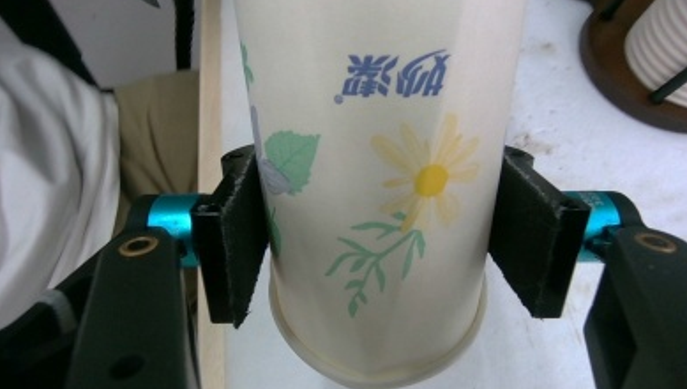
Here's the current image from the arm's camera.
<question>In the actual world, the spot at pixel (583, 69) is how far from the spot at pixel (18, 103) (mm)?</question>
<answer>Approximately 389 millimetres.</answer>
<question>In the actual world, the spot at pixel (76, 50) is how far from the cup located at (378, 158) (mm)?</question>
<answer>Approximately 485 millimetres.</answer>
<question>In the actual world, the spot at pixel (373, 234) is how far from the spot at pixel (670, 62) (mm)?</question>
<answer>Approximately 226 millimetres.</answer>
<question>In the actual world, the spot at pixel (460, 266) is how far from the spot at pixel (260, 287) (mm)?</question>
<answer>Approximately 123 millimetres.</answer>
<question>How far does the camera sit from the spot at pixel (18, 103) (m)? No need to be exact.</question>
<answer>Looks like 0.27 metres.</answer>
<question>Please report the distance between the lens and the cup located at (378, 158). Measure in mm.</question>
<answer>Around 72 millimetres.</answer>
